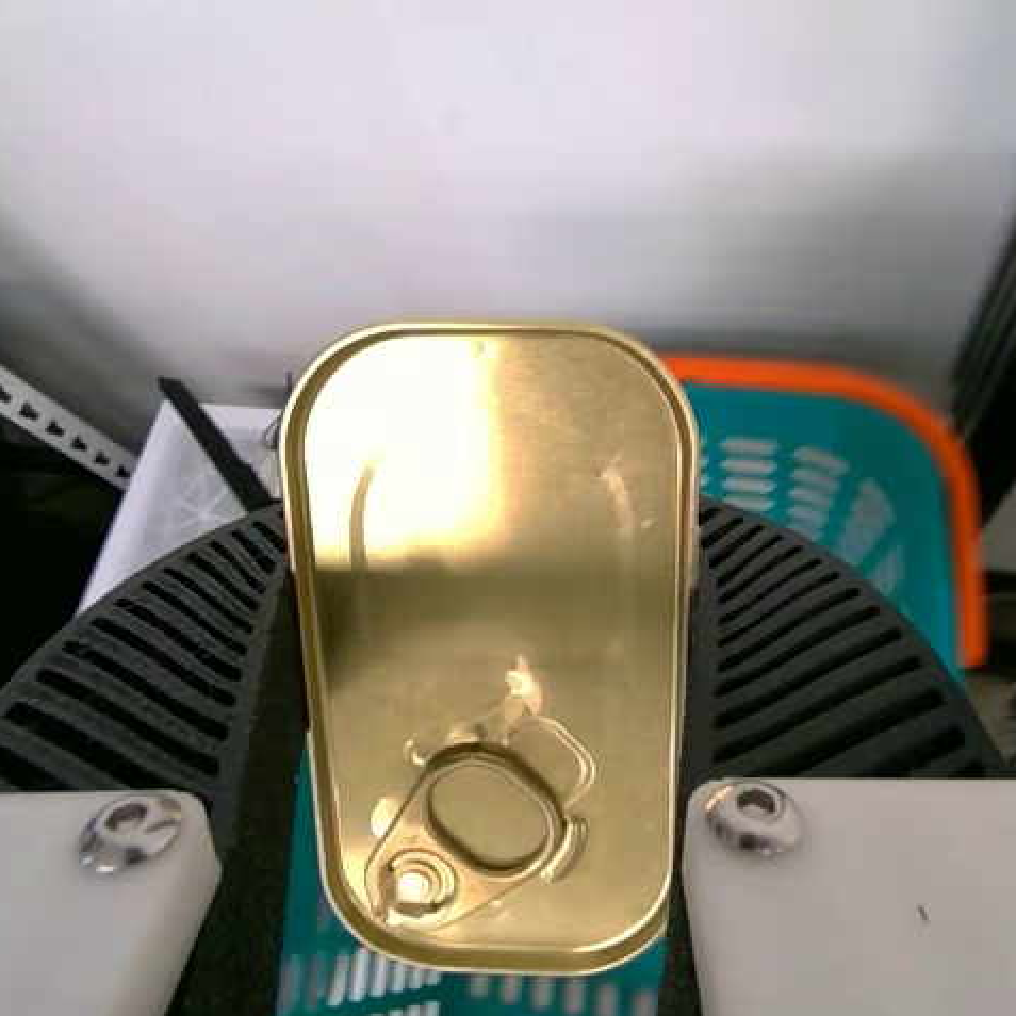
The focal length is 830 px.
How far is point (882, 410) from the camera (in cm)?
33.9
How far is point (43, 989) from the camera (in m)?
0.056
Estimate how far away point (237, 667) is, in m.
0.096
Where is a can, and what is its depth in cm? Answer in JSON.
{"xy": [493, 480], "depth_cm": 10.7}
